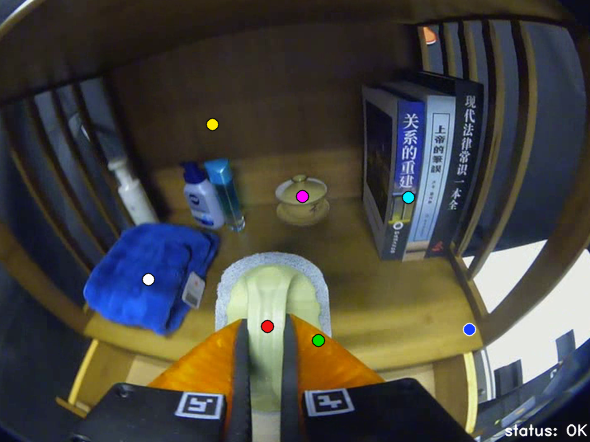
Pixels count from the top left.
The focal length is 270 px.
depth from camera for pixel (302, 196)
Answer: roughly 17.0 inches
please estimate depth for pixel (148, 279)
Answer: roughly 11.8 inches
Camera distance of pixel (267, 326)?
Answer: roughly 4.8 inches
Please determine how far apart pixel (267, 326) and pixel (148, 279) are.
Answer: roughly 9.8 inches
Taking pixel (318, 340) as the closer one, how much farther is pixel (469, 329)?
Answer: roughly 5.5 inches
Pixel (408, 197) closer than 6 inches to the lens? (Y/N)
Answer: N
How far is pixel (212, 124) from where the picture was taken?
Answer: roughly 17.4 inches
